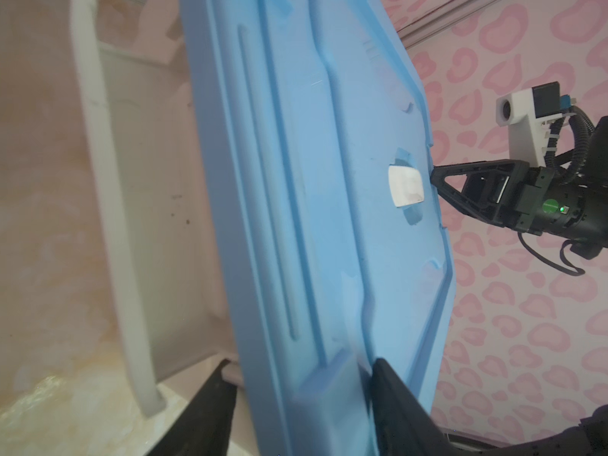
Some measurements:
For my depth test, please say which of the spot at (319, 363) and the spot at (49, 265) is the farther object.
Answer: spot at (49, 265)
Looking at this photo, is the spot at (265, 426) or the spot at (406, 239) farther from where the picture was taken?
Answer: spot at (406, 239)
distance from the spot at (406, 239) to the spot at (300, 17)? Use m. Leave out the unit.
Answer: 0.135
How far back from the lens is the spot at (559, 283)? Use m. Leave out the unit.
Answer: 0.560
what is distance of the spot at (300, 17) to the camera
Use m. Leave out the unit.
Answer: 0.096
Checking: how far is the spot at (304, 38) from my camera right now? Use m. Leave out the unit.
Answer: 0.097
